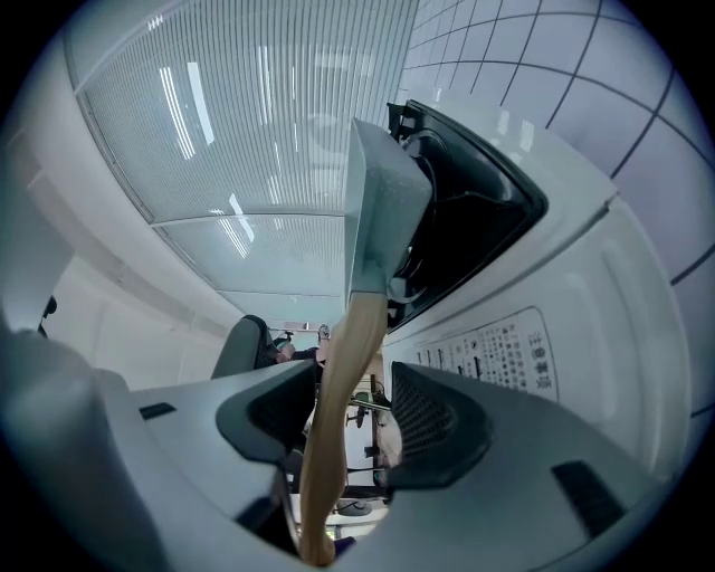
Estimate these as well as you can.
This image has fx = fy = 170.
point-to-point distance the point at <202, 317>–the handle seen at <341, 381>:
3.8 m
the point at <202, 317> depth value:
2.5 m
measured depth of the point at <235, 164>:
0.6 m
line length the point at <212, 279> to the pan seen at <380, 213>:
2.1 m
